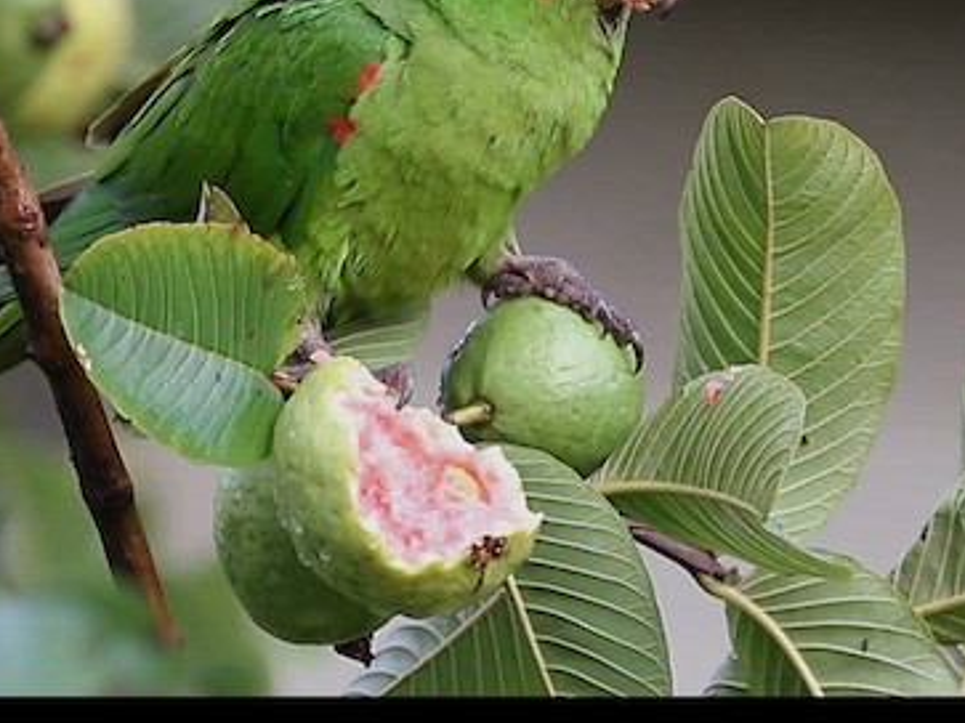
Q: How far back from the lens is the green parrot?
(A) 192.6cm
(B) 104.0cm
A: B
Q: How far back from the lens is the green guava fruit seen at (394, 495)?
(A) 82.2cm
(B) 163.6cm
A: A
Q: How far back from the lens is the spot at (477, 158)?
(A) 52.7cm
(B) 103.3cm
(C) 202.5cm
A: B
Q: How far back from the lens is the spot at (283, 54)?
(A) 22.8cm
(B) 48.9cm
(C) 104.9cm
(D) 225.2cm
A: C
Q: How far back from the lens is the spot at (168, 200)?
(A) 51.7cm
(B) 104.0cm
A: B
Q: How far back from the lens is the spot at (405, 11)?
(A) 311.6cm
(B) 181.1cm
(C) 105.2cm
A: C
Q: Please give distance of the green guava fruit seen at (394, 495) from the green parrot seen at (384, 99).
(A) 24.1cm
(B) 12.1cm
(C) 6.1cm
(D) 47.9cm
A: A
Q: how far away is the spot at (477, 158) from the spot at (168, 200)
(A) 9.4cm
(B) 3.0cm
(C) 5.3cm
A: A
